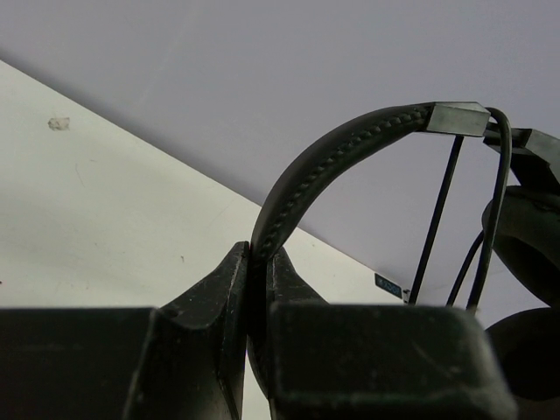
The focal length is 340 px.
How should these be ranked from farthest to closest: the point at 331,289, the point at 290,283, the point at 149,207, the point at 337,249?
1. the point at 337,249
2. the point at 331,289
3. the point at 149,207
4. the point at 290,283

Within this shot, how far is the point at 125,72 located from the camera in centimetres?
48.7

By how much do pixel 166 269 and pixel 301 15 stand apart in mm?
387

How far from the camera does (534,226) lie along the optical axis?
15.6cm

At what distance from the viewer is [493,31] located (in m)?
0.387

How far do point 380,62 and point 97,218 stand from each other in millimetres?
433

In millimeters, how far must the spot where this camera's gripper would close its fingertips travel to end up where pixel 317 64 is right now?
366

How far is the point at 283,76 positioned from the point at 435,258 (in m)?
0.549

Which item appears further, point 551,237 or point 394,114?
point 551,237

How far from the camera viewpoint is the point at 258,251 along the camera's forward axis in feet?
0.386

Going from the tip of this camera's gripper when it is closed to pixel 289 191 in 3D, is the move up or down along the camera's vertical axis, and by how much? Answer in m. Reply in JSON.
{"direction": "up", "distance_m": 0.024}

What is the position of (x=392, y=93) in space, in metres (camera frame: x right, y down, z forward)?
(0.161, -0.162, 0.462)

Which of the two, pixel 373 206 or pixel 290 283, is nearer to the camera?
pixel 290 283

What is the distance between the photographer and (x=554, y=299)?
17.0 cm

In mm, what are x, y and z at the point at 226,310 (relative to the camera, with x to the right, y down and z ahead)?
(-11, 22, 78)

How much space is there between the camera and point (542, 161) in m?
0.145

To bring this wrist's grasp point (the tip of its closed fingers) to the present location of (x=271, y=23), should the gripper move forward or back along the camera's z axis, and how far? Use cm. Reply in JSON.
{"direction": "forward", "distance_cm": 25.8}

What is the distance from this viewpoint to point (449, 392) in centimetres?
2.9

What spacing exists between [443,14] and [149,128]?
1.467 ft

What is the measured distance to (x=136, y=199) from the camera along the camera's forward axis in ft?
1.735

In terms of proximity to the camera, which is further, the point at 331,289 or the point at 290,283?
the point at 331,289

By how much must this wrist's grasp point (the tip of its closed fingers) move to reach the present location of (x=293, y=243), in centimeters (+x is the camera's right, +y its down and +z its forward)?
(4.6, 4.5, 55.3)

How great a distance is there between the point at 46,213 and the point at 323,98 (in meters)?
0.401

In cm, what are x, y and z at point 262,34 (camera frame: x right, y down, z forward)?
(-1.4, -22.0, 42.0)

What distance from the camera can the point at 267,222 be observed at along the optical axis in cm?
11.9

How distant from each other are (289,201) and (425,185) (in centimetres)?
54.4

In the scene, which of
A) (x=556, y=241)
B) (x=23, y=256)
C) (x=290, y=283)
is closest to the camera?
(x=290, y=283)
